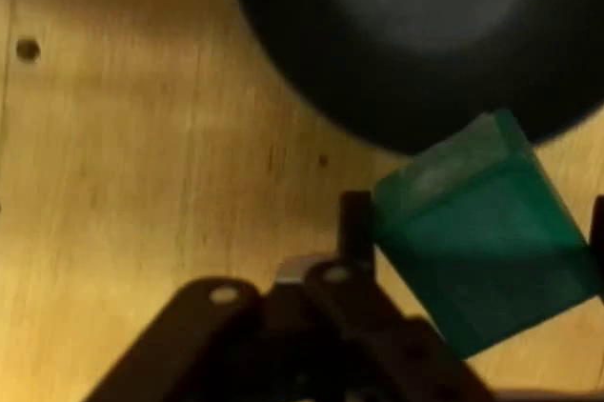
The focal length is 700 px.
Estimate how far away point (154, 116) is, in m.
0.327
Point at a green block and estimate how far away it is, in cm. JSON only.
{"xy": [477, 235], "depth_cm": 15.1}
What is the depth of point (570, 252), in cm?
15.1
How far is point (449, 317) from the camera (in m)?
0.156
